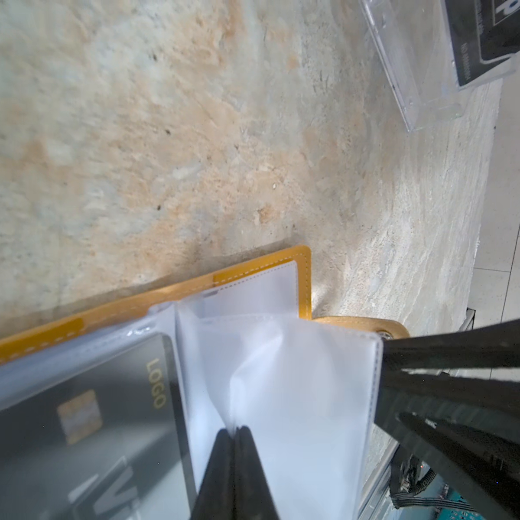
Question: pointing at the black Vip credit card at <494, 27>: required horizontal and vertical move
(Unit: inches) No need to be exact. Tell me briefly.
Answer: 6 inches to the right and 5 inches up, roughly.

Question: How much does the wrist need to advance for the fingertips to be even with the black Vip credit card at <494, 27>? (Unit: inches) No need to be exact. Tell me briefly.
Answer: 6 inches ahead.

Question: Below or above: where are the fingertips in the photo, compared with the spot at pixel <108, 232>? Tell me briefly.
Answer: In the photo, the fingertips are below the spot at pixel <108, 232>.

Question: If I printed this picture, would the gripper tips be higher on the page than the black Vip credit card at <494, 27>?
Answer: No.

